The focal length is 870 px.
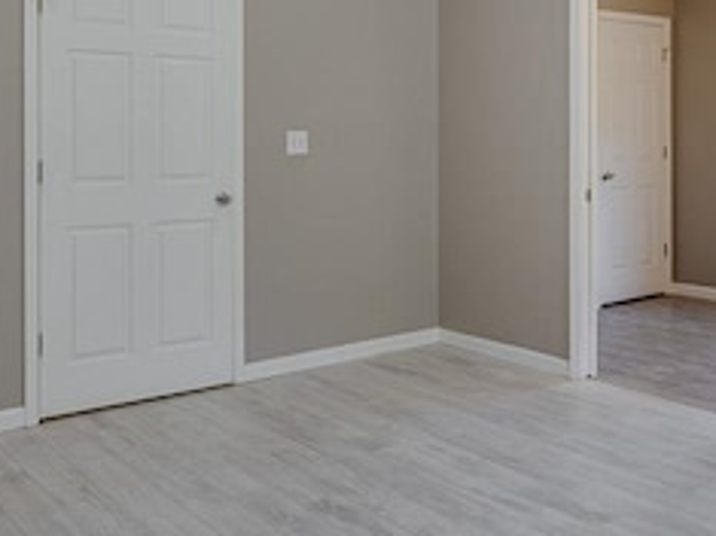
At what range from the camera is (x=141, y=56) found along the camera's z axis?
4.14 m

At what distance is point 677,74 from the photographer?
22.3 feet

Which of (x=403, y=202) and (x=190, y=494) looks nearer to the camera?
(x=190, y=494)

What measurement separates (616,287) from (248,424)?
365cm

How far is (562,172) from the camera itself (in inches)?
181

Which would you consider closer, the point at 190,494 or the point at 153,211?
the point at 190,494

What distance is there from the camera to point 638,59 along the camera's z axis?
653 cm

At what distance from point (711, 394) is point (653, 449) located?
0.90 meters

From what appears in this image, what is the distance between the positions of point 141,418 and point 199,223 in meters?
0.98

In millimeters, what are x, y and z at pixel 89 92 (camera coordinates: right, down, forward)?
(-1241, -825, 4023)

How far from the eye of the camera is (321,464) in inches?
139

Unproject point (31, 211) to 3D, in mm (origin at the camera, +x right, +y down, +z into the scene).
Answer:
(-1438, -264, 3908)

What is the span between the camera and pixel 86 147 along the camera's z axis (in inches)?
159

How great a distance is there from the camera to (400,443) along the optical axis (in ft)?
12.3

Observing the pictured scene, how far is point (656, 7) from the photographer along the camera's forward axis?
6615 mm

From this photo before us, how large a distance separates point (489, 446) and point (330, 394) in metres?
1.03

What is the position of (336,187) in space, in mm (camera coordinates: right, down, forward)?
(-114, -471, 4922)

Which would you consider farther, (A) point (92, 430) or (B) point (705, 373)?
(B) point (705, 373)

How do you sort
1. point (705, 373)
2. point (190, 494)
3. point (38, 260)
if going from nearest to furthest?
point (190, 494)
point (38, 260)
point (705, 373)

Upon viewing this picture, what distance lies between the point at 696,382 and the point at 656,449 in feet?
3.59

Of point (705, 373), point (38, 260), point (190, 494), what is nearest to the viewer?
point (190, 494)

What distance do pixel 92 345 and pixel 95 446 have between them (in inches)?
22.4

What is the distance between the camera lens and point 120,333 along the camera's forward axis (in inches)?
168
